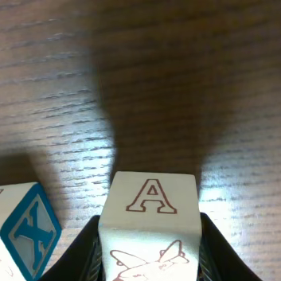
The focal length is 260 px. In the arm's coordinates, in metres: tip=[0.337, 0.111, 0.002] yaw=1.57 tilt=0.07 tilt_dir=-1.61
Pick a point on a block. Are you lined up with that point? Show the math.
Block: pixel (149, 200)
Where the gripper would land: (145, 237)
Error right in the picture: about 0.002 m
Error up in the picture: about 0.019 m
Picture right, in the arm's axes = (cos(yaw), sin(yaw)) = (cos(1.57), sin(1.57)) = (0.001, 1.000)
Picture up, in the arm's axes = (-sin(yaw), cos(yaw)) = (-1.000, 0.001)
Move = error right * picture right + error up * picture up = 0.002 * (0.001, 1.000) + 0.019 * (-1.000, 0.001) = (-0.019, 0.002) m
New position = tip + move = (0.337, 0.111) + (-0.019, 0.002) = (0.318, 0.113) m
Distance to move = sqrt((-0.019)^2 + 0.002^2) = 0.019 m
Lined up (within 0.02 m)? 0.019 < 0.02, so yes
